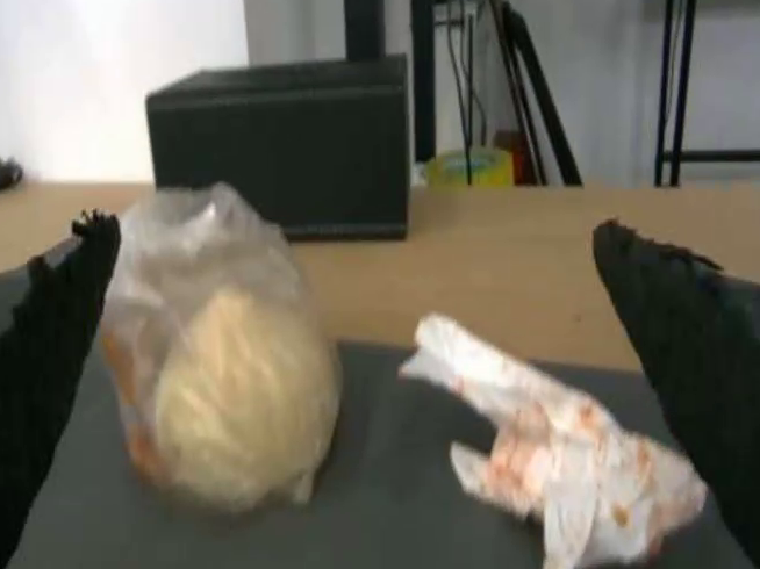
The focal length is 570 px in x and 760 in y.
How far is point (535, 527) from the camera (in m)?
0.191
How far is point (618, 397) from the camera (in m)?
0.249
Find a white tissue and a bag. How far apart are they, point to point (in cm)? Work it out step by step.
White tissue: at (606, 489), depth ~ 17.7 cm
Bag: at (222, 359), depth ~ 21.1 cm
Offset across the image ~ 12.8 cm
Depth offset = 21.1 - 17.7 = 3.4 cm
Straight-line distance = sqrt(offset across the image**2 + depth offset**2) = sqrt(12.8**2 + 3.4**2) = 13.2 cm
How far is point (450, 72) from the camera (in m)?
1.861
